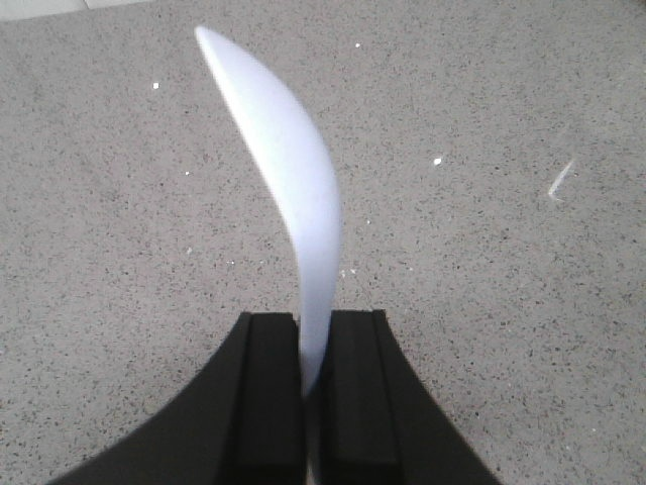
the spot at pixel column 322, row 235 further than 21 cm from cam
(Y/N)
N

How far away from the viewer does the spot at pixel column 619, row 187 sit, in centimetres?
41.4 cm

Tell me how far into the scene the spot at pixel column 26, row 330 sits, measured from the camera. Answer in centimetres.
36.9 cm

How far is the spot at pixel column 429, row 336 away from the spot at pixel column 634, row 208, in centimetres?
20.3 cm

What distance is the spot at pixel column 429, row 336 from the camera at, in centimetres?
35.9 cm

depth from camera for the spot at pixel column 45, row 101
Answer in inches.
18.7 in

